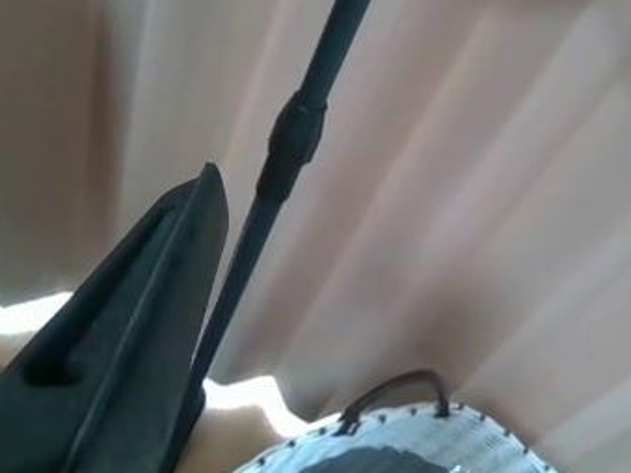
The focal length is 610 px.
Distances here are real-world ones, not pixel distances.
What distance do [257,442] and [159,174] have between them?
49.6 cm

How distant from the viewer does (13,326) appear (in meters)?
1.030

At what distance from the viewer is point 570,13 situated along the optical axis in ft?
1.650

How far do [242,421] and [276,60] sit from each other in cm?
64.4

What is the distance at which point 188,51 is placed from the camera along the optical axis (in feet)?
2.090

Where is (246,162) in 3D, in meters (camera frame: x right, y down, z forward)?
(-0.078, -0.086, 0.717)

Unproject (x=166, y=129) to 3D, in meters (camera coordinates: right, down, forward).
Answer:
(-0.171, -0.125, 0.727)

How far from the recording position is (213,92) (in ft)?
2.182

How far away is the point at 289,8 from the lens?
568mm

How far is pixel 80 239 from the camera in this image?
0.952m

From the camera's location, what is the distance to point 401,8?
1.756 feet

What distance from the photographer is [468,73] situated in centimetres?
57.3

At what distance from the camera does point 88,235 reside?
939 mm

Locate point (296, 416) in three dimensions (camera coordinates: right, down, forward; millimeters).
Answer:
(-29, 314, 1067)
